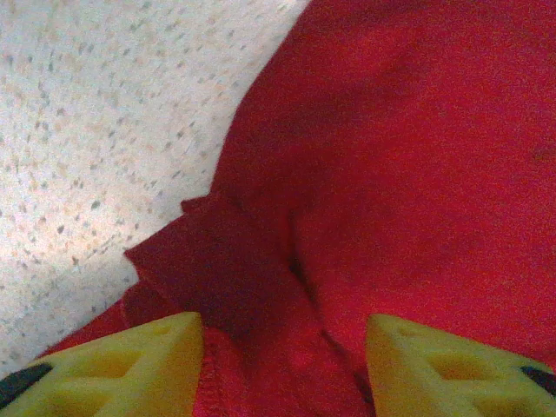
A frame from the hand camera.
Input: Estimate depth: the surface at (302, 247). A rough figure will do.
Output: Approximately 14cm.
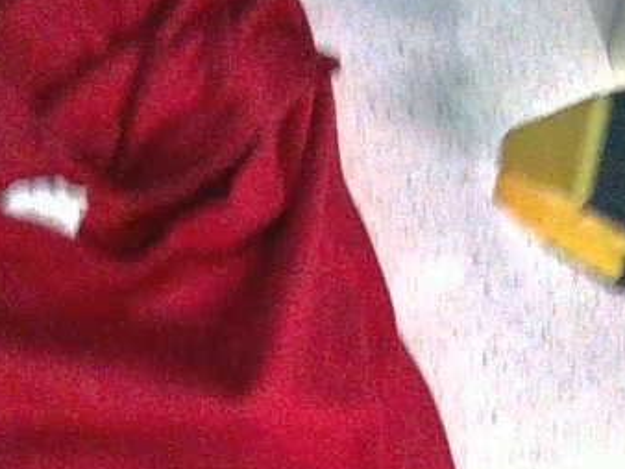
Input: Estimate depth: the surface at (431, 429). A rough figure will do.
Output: Approximately 34cm.
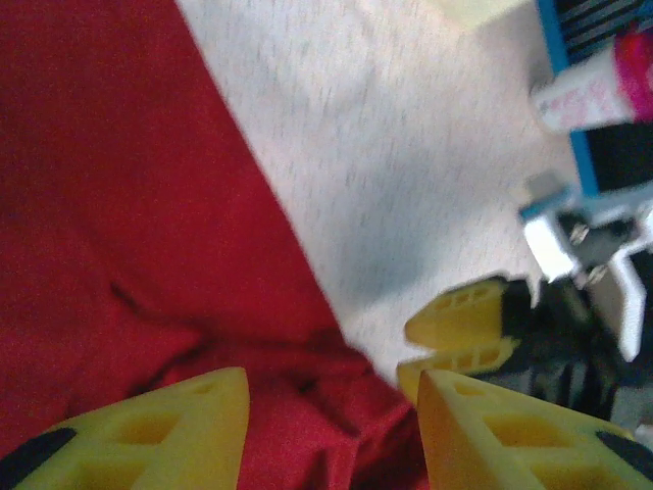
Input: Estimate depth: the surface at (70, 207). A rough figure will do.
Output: Approximately 17cm.
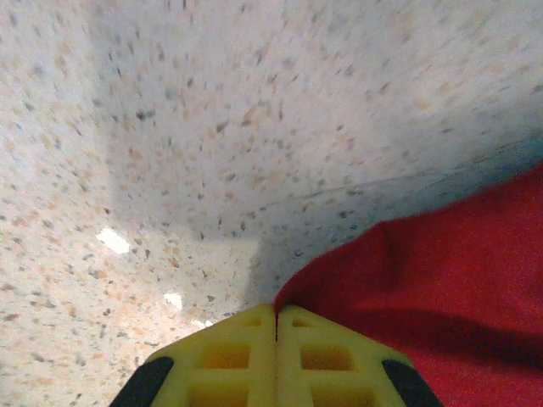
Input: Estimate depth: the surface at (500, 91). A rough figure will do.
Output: Approximately 12cm.
